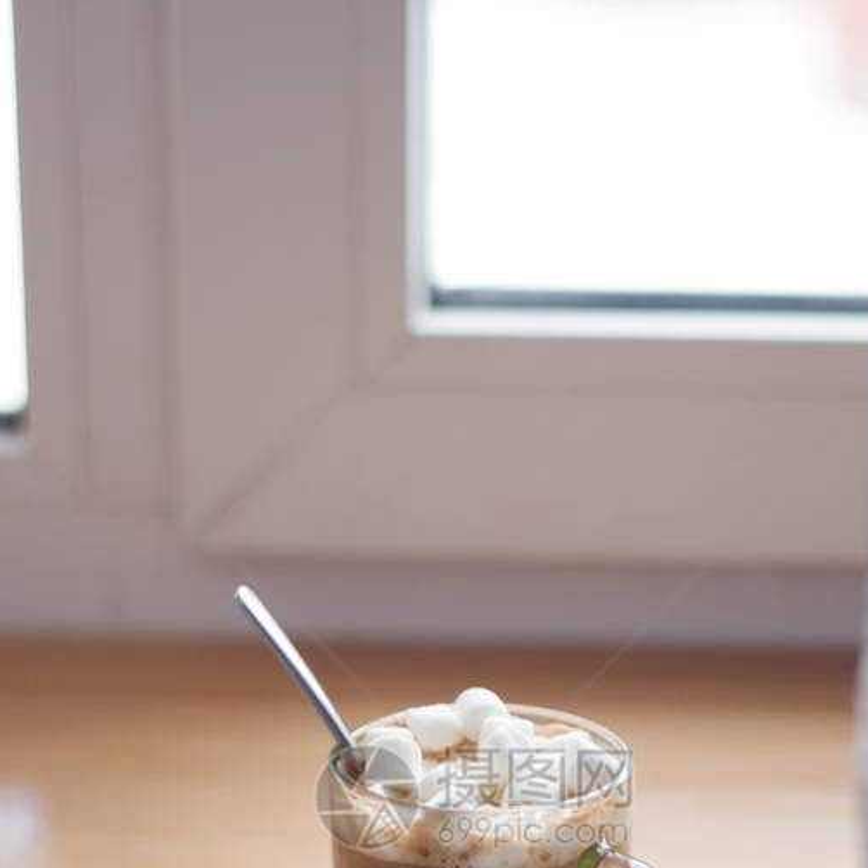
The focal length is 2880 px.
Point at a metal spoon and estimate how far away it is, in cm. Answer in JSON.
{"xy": [294, 666], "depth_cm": 80.7}
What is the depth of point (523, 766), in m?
0.785
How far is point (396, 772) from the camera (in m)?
0.780
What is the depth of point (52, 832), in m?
0.987
